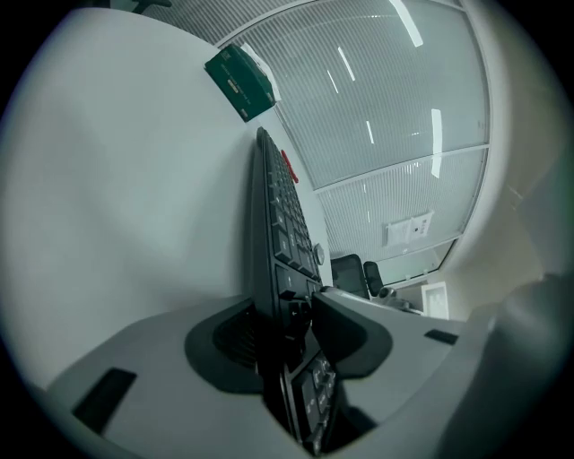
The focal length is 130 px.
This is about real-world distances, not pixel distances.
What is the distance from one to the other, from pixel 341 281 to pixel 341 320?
4.110 ft

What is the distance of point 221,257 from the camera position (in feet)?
0.411

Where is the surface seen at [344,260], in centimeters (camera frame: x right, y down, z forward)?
(54.0, 30.4, 120.7)

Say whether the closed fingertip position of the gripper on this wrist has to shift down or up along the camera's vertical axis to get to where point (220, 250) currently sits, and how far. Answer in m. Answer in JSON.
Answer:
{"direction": "up", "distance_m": 0.031}

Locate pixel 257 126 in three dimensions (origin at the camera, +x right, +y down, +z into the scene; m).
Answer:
(-0.079, -0.268, 0.303)

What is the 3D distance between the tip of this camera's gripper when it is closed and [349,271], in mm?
1247

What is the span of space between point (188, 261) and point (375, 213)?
1.146 metres

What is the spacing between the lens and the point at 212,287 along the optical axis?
0.344 feet

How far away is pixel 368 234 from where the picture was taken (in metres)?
1.090

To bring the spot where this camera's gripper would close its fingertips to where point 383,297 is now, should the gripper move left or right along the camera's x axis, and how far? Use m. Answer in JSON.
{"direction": "right", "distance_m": 0.139}

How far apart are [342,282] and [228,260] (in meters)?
1.246

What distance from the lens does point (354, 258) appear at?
1.194 m

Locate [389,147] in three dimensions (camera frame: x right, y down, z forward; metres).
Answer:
(0.605, -0.482, 0.619)

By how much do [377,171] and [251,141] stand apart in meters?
0.815

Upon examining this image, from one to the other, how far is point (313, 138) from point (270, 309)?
2.703ft

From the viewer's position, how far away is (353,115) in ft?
1.800

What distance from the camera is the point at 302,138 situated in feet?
2.209

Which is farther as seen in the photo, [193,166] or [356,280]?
[356,280]

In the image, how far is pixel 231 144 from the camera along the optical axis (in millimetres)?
186

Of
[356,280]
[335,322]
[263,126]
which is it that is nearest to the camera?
[335,322]

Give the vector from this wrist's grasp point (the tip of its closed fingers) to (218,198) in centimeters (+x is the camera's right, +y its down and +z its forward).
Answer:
(-8.6, -8.7, 3.1)

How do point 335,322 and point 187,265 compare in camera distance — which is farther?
point 187,265

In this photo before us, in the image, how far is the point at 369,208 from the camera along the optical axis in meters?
0.917

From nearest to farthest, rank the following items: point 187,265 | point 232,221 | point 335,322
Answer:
1. point 335,322
2. point 187,265
3. point 232,221

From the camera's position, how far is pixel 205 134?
0.456ft

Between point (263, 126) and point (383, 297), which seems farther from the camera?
point (263, 126)
